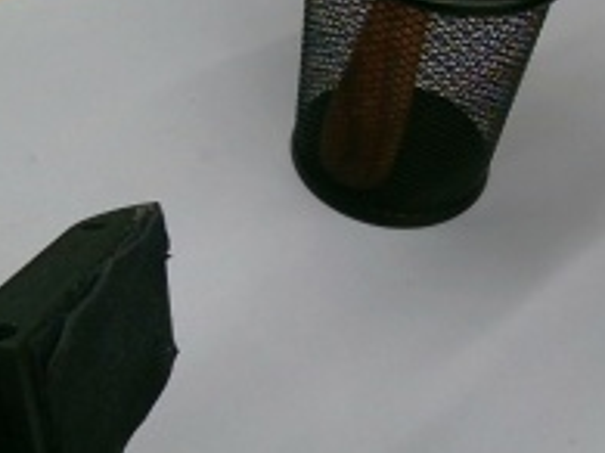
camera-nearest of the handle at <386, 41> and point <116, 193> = The handle at <386, 41>.
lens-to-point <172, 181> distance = 0.268 m.
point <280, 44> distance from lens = 0.330 m.
